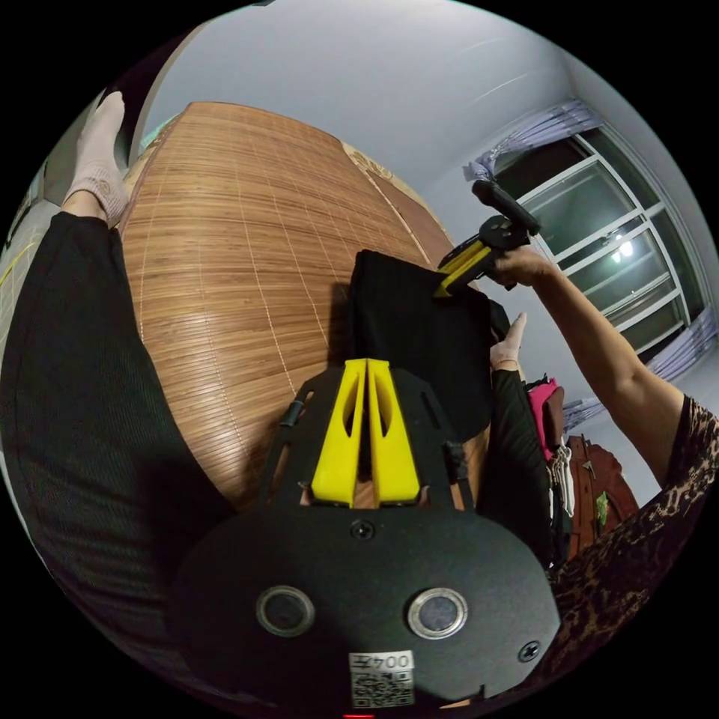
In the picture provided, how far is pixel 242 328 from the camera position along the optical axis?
22.9 cm

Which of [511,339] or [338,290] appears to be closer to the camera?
[338,290]

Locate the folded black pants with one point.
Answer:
[413, 337]

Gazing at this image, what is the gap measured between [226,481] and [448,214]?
9.869 feet

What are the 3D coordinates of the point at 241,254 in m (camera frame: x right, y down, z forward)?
(-0.176, -0.164, 0.256)

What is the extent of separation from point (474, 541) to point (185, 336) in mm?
274

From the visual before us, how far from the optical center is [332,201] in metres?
0.477

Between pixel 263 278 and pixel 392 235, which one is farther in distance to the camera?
pixel 392 235

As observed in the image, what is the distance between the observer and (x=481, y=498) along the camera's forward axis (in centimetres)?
44.8

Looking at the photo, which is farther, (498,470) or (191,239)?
(498,470)

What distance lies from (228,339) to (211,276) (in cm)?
9.3

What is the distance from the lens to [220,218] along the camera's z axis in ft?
0.801

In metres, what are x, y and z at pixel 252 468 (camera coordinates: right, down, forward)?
(-0.112, 0.105, 0.185)

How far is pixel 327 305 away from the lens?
0.332 meters

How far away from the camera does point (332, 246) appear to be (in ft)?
1.309

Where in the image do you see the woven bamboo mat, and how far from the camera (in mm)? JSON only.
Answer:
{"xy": [225, 247], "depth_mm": 240}

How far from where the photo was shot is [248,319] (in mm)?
237

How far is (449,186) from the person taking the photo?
196.5 centimetres

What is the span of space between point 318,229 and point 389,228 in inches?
14.13
